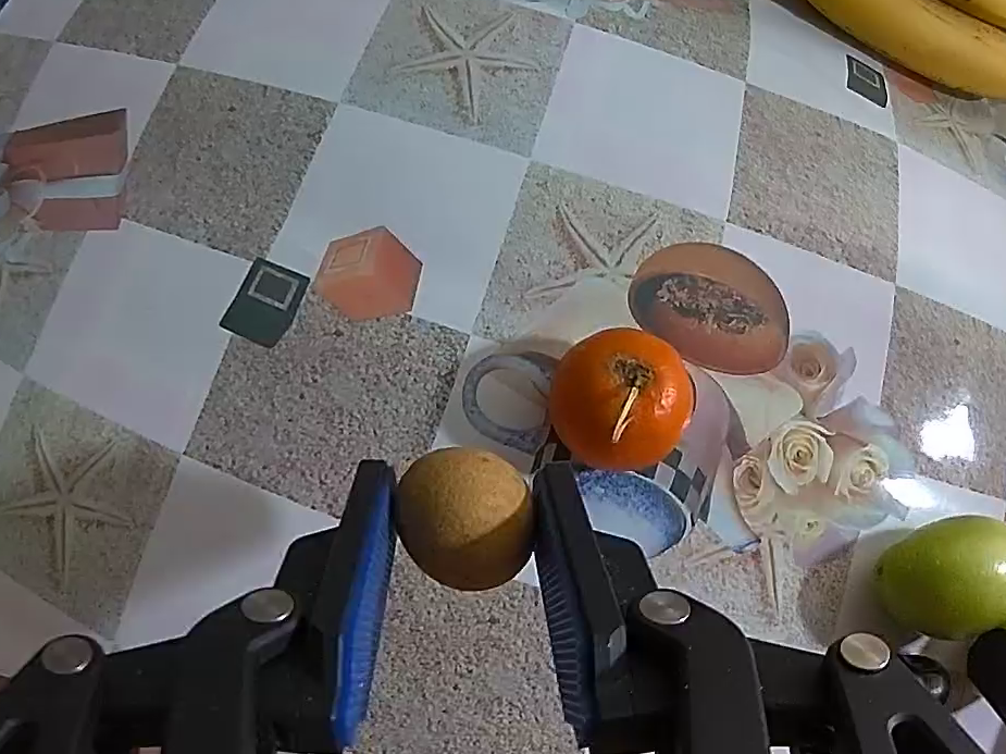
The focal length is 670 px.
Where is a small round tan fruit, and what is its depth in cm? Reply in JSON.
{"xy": [466, 522], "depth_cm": 10.3}
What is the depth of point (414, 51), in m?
0.224
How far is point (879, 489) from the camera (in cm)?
17.4
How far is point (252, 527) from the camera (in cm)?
17.2
